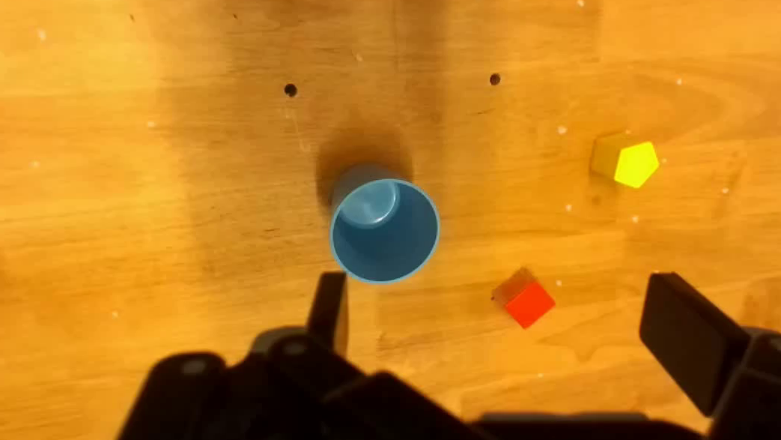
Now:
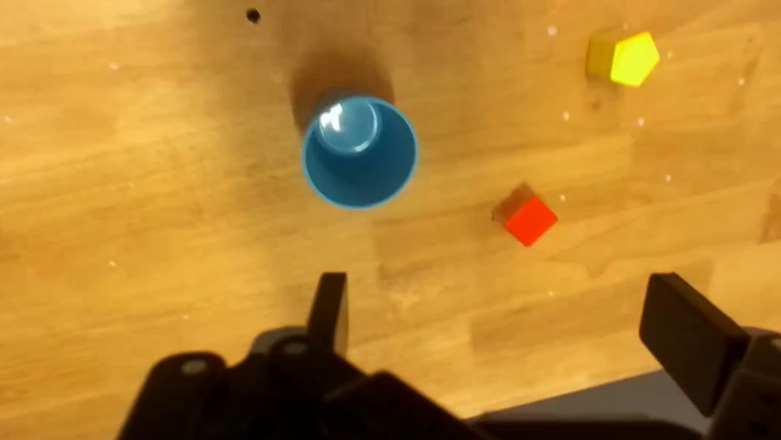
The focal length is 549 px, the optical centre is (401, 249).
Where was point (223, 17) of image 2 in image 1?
[262, 89]
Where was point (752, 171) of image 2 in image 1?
[731, 271]
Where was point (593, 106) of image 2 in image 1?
[593, 200]
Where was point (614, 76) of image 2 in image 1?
[617, 177]
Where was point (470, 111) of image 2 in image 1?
[482, 195]
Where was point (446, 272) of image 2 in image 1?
[444, 346]
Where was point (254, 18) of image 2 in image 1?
[291, 92]
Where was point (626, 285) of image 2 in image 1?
[611, 371]
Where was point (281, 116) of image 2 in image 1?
[304, 185]
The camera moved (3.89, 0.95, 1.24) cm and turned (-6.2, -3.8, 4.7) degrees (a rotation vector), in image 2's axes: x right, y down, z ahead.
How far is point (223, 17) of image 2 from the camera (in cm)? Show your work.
Same point in image 1: (262, 89)
Lens distortion: small
With the camera's turn undone = (262, 89) rotated by (6.2, 3.8, -4.7) degrees = (280, 36)
Parallax in x = 280 - 223 = 57 px
Pixels from centre = 280 - 401 = -121 px
Depth = (focal length · move right - pixels from centre · move ahead) / parallax = (549 · 3.89 - (-121) · 1.24) / 57 = (2135.61 - (-150.04)) / 57 = 2285.65 / 57 = 40.1 cm
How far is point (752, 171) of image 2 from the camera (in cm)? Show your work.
Same point in image 1: (731, 271)
Lens distortion: small
With the camera's turn undone = (731, 271) rotated by (6.2, 3.8, -4.7) degrees = (783, 181)
Parallax in x = 783 - 752 = 31 px
Pixels from centre = 783 - 401 = 382 px
Depth = (focal length · move right - pixels from centre · move ahead) / parallax = (549 · 3.89 - 382 · 1.24) / 31 = (2135.61 - 473.68) / 31 = 1661.93 / 31 = 53.6 cm
